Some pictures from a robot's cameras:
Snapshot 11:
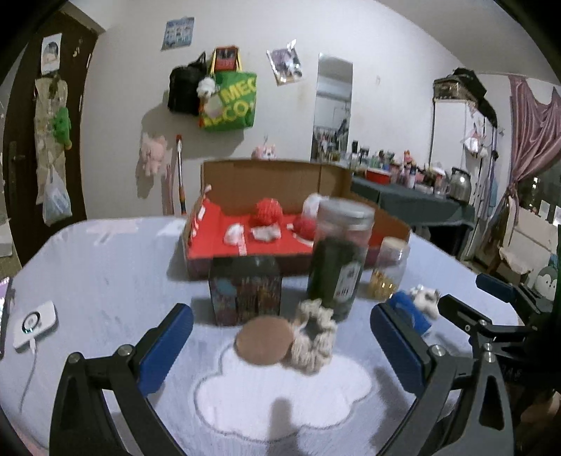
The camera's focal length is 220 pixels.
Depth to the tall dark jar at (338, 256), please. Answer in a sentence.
It's 8 inches away.

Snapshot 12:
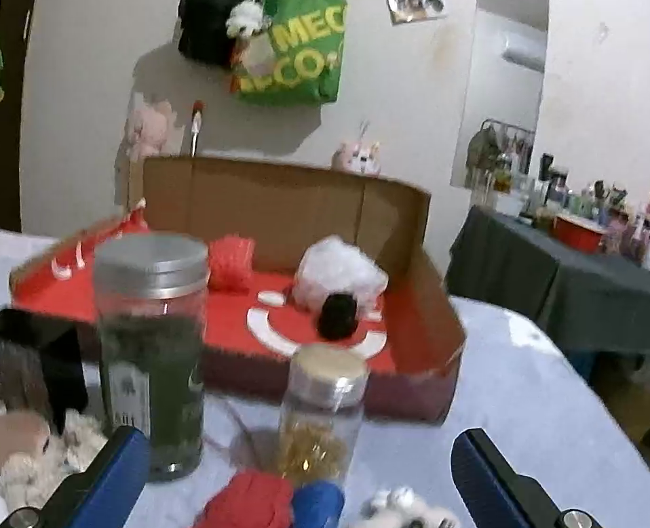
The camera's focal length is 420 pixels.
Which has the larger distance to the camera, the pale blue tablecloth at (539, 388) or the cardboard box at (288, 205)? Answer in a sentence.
The cardboard box is deeper.

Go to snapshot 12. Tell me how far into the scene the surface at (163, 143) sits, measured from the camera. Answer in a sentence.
The camera is 54 inches from the surface at (163, 143).

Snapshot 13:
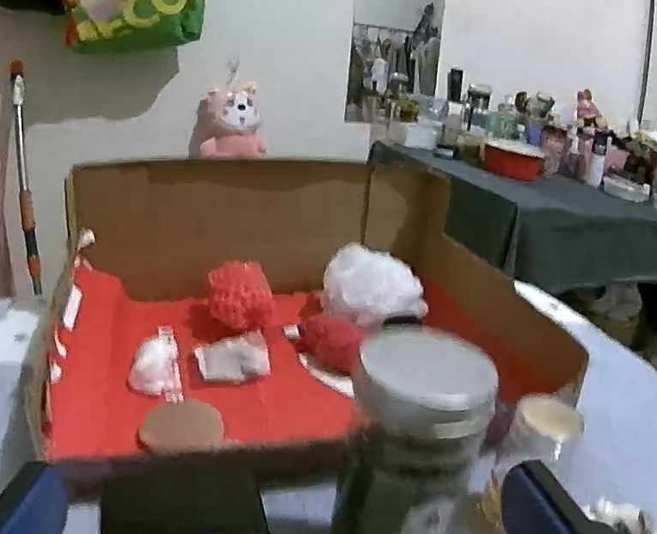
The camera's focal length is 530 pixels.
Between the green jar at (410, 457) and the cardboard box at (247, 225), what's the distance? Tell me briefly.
Roughly 14 inches.

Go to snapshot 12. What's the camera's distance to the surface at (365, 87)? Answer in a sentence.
I'd estimate 53 inches.

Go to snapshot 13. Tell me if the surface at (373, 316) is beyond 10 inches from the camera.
yes

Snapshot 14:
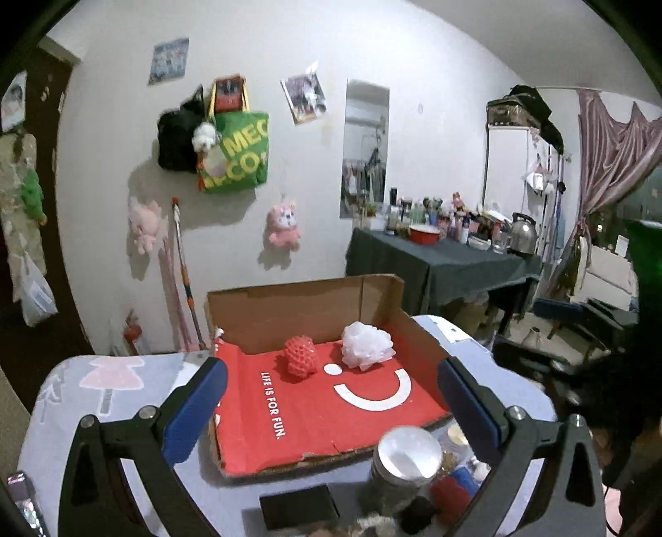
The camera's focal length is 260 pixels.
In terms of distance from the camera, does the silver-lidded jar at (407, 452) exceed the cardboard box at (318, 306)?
no

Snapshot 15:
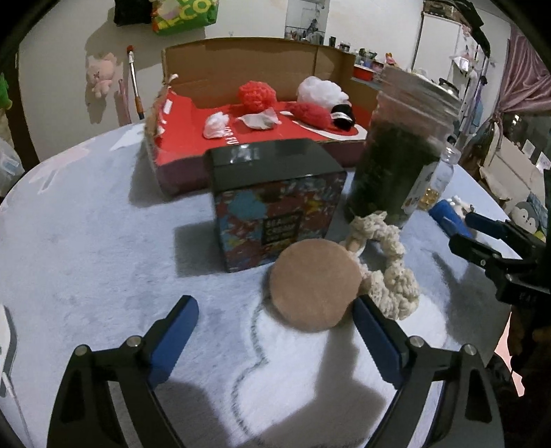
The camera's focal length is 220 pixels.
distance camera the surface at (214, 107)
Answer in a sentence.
It's about 14 inches away.

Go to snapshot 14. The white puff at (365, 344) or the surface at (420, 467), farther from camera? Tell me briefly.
The white puff at (365, 344), I'd say.

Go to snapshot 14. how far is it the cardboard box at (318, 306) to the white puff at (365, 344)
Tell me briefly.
approx 4 inches

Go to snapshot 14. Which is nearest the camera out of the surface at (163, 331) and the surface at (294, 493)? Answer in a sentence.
It looks like the surface at (294, 493) is nearer.

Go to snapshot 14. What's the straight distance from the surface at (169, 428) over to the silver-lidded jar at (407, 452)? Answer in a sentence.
It comes to 7 inches.

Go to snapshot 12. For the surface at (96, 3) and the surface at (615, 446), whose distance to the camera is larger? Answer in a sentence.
That's the surface at (96, 3).

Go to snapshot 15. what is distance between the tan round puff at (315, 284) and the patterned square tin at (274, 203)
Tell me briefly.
Looks like 2 inches.

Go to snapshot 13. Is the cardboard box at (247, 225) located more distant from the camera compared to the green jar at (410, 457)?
yes

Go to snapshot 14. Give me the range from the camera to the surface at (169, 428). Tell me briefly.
Somewhere near 2 inches.

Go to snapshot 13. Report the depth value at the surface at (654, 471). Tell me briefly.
13 inches from the camera.

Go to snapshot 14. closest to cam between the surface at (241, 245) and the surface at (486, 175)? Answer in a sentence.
The surface at (241, 245) is closer.

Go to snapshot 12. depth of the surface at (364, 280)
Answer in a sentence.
That's 17 inches.

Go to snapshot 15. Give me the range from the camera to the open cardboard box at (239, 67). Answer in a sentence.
The open cardboard box at (239, 67) sits about 12 inches away.

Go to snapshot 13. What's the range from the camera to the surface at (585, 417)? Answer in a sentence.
It's 15 inches away.

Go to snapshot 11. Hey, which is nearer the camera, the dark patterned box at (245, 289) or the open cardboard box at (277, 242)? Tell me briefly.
the dark patterned box

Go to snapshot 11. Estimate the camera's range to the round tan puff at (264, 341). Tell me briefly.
Depth: 7 inches.

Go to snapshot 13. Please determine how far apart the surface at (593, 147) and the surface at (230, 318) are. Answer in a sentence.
I get 54 inches.

